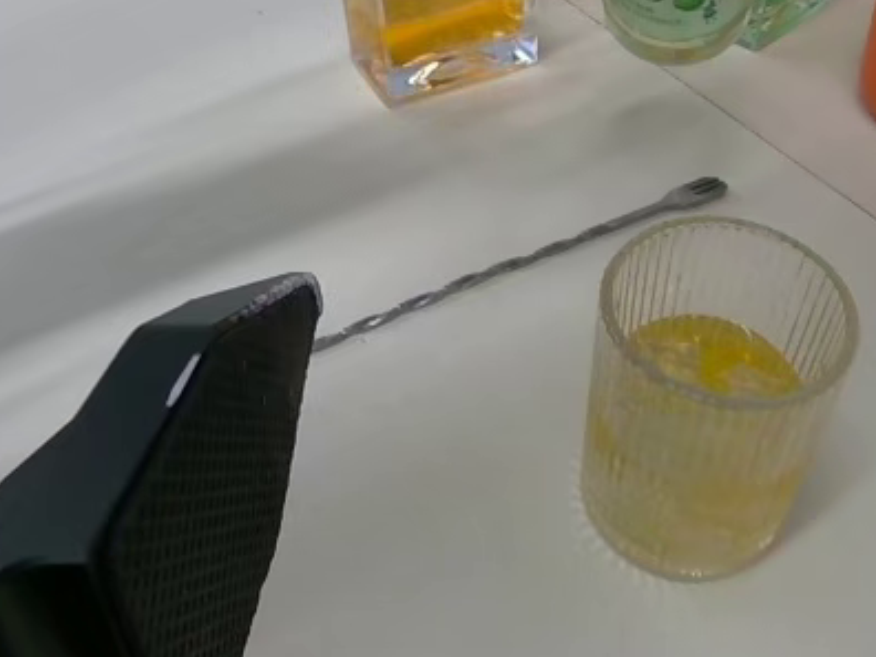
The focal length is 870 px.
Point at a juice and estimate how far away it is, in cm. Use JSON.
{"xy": [693, 481], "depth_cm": 23.3}
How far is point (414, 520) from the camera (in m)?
0.28
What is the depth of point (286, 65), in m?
0.47
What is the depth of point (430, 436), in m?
0.30
